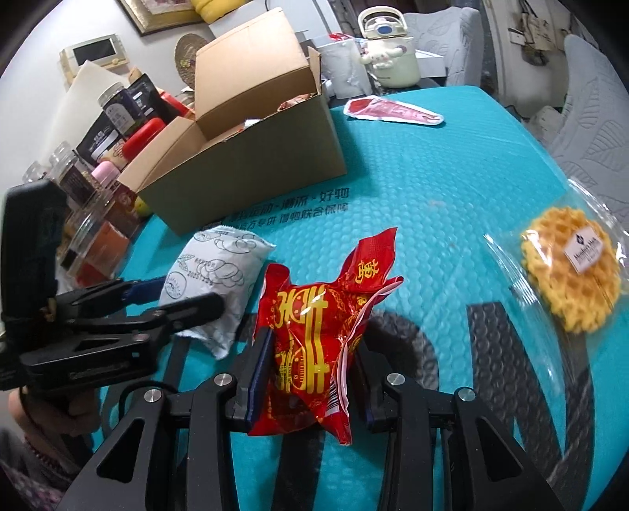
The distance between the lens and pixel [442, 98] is 24.7 centimetres.
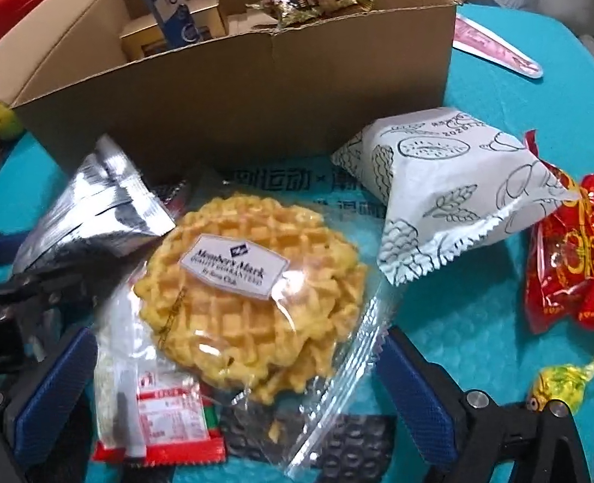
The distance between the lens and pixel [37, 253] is 11.9 centimetres.
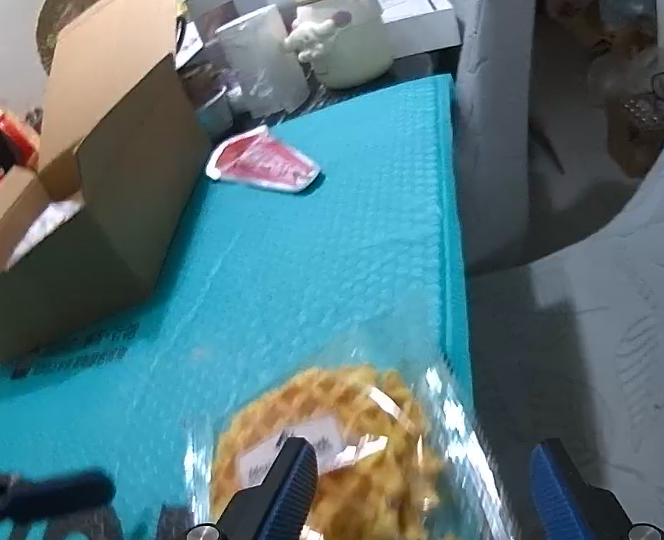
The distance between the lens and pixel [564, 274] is 50.8 centimetres.
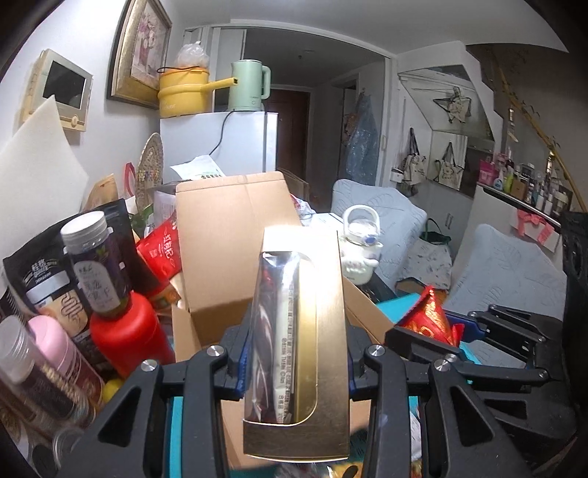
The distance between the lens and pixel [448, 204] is 179.5 centimetres.
